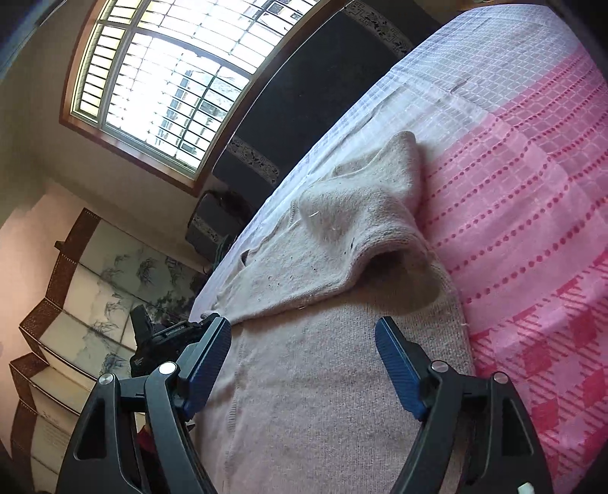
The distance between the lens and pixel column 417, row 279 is 11.1 centimeters.
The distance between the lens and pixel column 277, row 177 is 127.7 centimeters.
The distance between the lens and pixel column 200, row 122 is 142.2 centimeters.
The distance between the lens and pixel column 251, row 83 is 105.7 centimeters.
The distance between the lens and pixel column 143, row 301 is 171.2 centimeters.
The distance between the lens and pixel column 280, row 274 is 25.1 centimeters.
